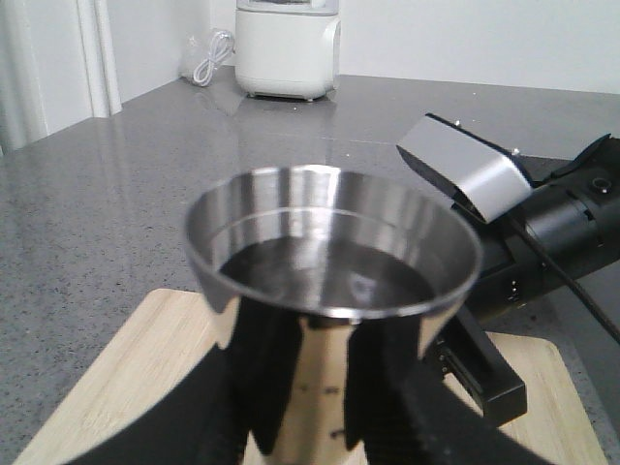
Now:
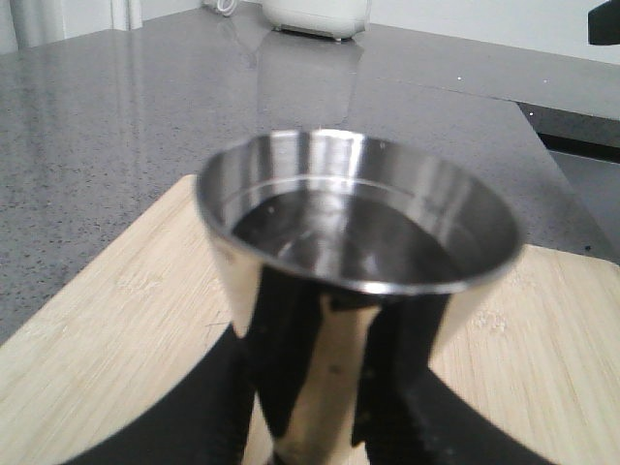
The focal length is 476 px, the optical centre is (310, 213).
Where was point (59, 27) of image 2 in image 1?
[41, 123]
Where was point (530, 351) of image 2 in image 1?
hidden
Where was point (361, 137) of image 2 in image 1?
moved
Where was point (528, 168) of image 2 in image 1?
hidden
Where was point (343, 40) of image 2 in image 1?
[315, 100]
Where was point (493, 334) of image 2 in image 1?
hidden
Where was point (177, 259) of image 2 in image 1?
[140, 388]
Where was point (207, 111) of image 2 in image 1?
[180, 203]
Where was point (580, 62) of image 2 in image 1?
[547, 95]
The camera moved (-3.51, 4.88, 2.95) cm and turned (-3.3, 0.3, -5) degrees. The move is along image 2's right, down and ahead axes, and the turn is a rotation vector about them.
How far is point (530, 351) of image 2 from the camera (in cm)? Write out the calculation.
Same point in image 1: hidden, so can't triangulate
Estimated depth: about 21.7 cm
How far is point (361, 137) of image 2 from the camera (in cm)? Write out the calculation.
Same point in image 1: it moved, so can't triangulate
Estimated depth: about 10.9 cm
